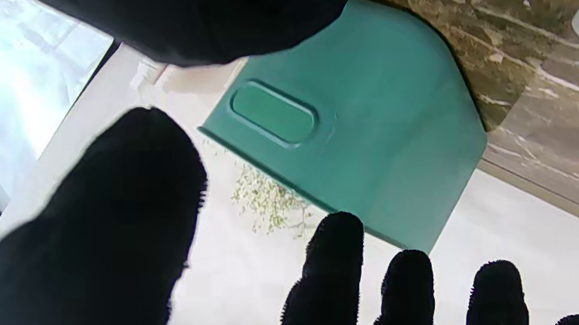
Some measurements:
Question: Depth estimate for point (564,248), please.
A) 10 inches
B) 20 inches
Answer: B

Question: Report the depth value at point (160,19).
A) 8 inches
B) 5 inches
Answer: A

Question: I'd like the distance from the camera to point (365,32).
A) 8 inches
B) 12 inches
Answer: B

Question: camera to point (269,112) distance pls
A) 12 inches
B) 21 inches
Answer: A

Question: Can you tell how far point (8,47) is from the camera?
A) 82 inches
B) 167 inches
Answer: A

